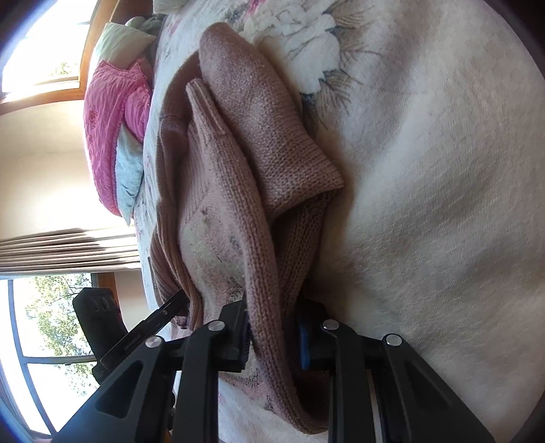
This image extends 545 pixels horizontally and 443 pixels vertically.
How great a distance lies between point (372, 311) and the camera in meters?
0.075

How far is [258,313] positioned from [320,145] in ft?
0.263

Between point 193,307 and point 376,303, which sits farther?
point 193,307

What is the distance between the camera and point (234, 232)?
10.0 cm

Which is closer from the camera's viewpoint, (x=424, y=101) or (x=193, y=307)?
(x=424, y=101)

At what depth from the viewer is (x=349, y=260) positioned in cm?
8.4

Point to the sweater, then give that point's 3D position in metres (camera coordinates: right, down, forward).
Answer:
(258, 143), at (-0.006, -0.043, 0.095)

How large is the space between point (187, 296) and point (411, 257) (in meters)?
0.224

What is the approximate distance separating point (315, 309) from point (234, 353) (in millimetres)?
42

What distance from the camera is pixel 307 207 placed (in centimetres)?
9.3

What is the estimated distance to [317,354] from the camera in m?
0.066

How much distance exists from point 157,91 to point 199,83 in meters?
0.400

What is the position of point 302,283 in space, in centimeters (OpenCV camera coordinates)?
(1.6, 2.7, 10.7)

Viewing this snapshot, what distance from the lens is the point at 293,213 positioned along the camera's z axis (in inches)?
3.76

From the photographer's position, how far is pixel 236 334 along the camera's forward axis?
7.6 cm

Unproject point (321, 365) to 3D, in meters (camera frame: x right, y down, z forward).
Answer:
(0.018, 0.049, 0.065)

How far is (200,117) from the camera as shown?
0.111 m

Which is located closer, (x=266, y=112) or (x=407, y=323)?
(x=407, y=323)
